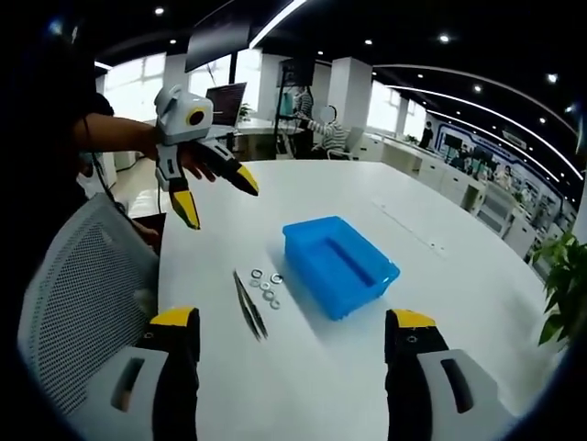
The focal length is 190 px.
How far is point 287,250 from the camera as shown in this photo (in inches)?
12.61

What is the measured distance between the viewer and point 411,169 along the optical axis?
2.971 m

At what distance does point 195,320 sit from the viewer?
0.308ft

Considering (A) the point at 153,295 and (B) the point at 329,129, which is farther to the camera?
(B) the point at 329,129

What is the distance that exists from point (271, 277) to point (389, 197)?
0.549 meters

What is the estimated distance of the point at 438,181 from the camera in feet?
6.474

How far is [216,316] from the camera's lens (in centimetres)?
21.9

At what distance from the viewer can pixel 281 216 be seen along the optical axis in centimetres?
44.7

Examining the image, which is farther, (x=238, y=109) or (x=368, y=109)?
(x=368, y=109)

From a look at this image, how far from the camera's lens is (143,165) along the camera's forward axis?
2.876 meters

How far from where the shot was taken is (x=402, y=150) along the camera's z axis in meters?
2.606

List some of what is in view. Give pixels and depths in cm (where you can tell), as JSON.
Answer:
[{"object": "blue container", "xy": [338, 263], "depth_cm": 33.0}, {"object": "mesh chair", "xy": [81, 277]}]

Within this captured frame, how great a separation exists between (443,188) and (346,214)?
91.54 inches

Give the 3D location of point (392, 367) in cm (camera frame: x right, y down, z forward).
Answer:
(4.5, 6.5, 6.3)

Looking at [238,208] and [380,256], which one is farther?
[238,208]

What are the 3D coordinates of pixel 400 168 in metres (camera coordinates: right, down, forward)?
(1.854, -0.984, 2.956)

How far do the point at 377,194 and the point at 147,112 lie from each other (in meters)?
4.555

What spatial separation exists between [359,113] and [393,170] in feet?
11.790
